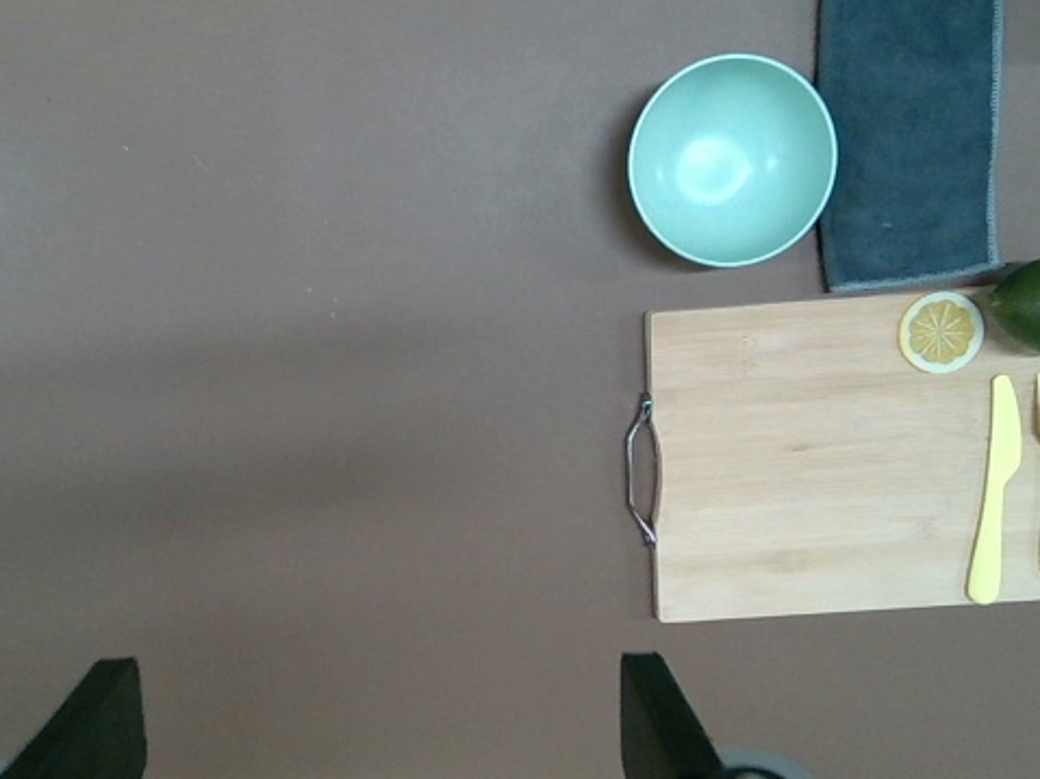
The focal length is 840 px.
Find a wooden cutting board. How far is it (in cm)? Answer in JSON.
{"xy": [821, 465], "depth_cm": 60.7}
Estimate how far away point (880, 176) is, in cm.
57.9
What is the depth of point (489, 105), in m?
0.579
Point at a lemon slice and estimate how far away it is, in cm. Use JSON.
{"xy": [943, 324], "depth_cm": 58.5}
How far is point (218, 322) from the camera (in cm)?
60.7
